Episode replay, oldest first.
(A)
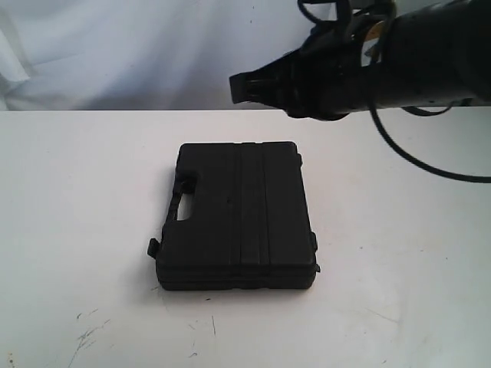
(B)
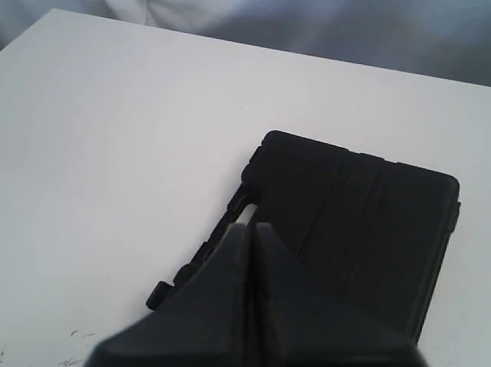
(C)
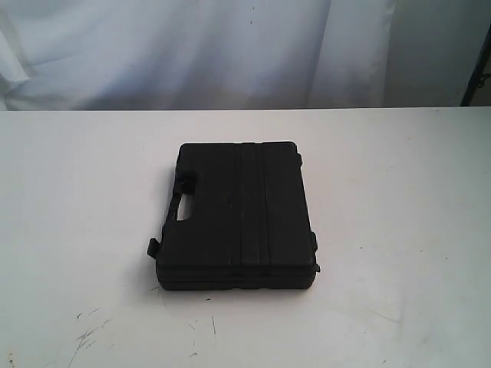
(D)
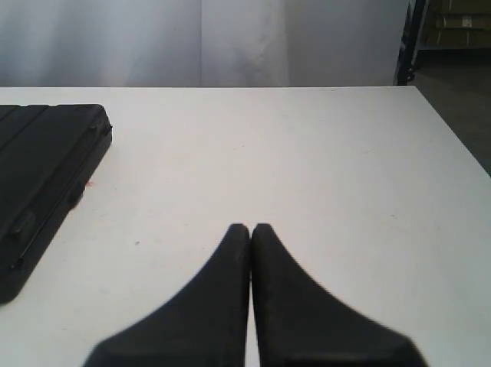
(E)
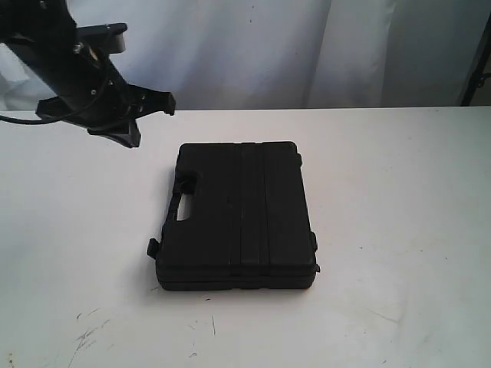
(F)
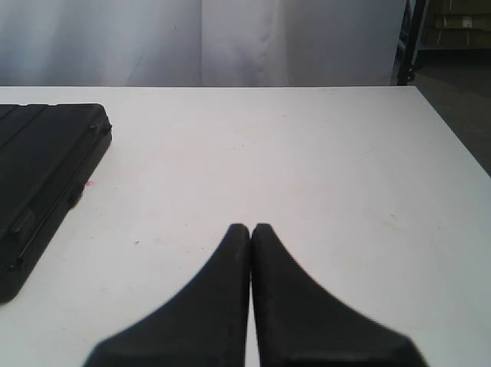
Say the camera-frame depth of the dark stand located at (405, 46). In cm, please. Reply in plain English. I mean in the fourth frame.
I'd say 83.5 cm.
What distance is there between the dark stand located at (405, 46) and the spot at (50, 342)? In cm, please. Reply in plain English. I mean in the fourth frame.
Best guess: 84.3 cm.
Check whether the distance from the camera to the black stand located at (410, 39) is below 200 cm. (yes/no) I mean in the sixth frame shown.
Yes.
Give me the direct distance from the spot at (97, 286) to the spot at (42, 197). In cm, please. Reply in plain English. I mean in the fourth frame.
Around 9.8 cm, point to point.
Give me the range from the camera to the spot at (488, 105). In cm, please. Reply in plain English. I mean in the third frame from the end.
About 213.0 cm.
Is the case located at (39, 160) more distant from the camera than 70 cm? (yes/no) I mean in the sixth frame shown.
No.
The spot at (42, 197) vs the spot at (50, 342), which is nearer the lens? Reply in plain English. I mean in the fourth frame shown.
It looks like the spot at (50, 342) is nearer.
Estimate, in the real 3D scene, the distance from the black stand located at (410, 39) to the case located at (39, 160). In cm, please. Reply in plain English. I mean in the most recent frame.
Just about 77.0 cm.
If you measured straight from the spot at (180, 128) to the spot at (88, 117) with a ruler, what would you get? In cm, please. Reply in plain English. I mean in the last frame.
roughly 13.1 cm
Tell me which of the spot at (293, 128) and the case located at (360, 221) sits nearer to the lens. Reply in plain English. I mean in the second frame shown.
The closer one is the case located at (360, 221).
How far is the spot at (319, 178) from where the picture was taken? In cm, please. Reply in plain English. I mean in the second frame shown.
I'd estimate 39.9 cm.
